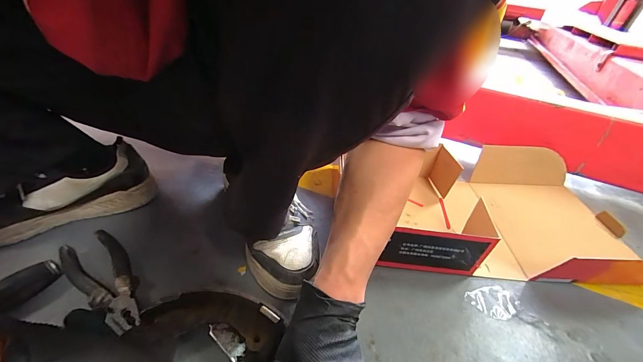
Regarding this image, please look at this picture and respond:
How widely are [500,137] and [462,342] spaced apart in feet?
2.011

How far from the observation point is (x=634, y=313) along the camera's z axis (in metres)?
0.428

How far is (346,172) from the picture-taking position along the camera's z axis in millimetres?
343

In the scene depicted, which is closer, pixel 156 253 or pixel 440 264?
pixel 156 253

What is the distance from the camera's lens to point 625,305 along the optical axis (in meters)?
0.441

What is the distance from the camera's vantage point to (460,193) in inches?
25.99

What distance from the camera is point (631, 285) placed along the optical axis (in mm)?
489

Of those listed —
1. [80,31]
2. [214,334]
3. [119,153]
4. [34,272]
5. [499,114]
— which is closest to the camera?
[80,31]

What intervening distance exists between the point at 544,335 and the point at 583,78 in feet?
4.030

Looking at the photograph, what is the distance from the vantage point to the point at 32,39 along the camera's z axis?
33.0 centimetres

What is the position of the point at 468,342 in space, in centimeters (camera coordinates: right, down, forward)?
(19.1, 20.8, 36.6)

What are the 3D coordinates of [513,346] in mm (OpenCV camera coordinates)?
(250, 215, 369)

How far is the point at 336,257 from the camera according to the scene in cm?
29.2

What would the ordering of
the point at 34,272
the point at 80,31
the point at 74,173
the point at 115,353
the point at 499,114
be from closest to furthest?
the point at 115,353, the point at 80,31, the point at 34,272, the point at 74,173, the point at 499,114

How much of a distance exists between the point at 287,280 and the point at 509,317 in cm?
32.1

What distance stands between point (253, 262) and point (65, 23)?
1.039 feet

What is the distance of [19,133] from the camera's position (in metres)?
0.340

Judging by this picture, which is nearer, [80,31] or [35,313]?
[80,31]

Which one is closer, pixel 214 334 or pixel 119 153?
pixel 214 334

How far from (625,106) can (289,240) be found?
45.50 inches

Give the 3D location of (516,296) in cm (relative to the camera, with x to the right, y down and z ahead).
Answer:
(29.9, 17.7, 43.4)

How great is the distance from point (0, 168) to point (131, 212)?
162 millimetres

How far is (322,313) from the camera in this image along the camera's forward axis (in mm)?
263
